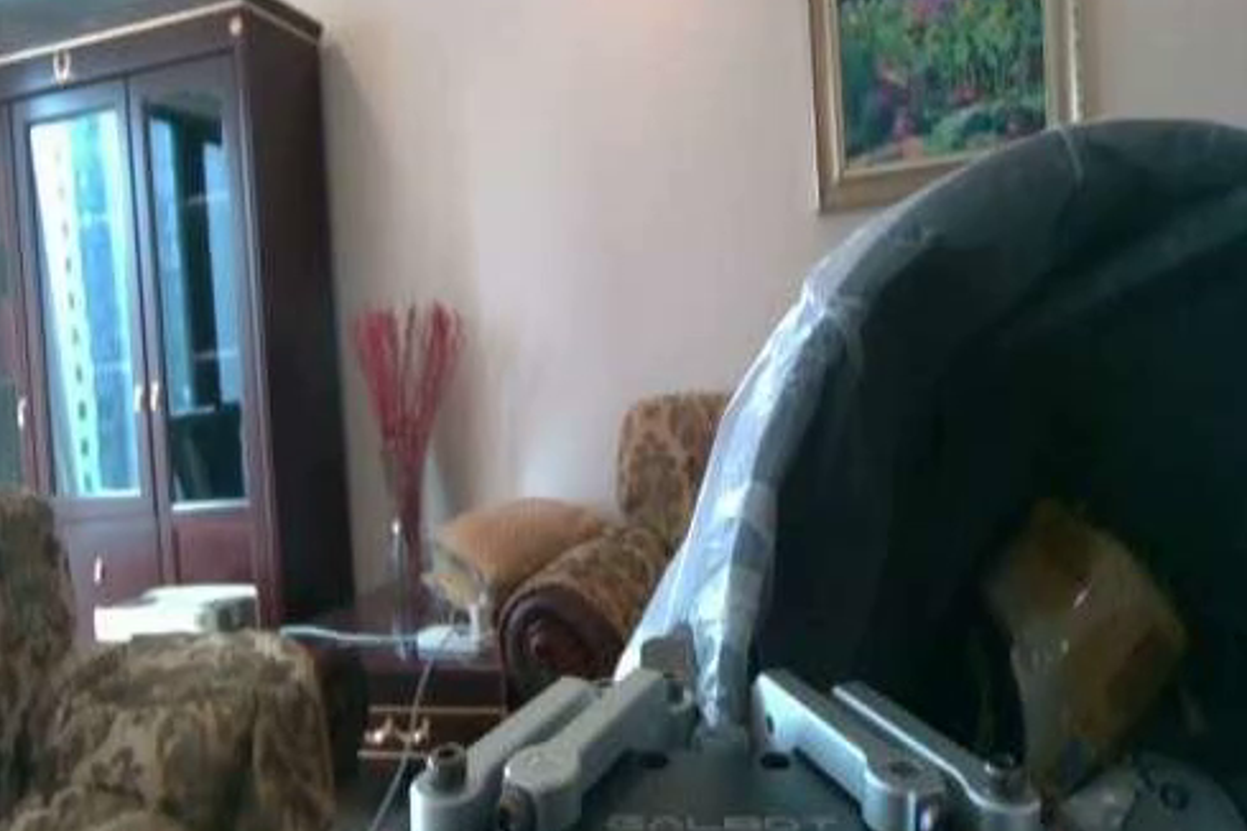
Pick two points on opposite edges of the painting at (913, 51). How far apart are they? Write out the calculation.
Real size: about 77.3 cm
Opposite edges: (815, 56), (1077, 44)
Size in the image = sqrt((1077 - 815)^2 + (56 - 44)^2) = 262 px
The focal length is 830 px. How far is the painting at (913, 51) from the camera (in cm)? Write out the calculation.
Depth = focal length * real size / size in the image = 830 * 77.3 / 262 = 244.9 cm
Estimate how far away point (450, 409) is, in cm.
299.8
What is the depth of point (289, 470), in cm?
280.1
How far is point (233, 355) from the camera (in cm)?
278.1
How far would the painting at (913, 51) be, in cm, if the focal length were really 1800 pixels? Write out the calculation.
Depth = focal length * real size / size in the image = 1800 * 77.3 / 262 = 531.1 cm
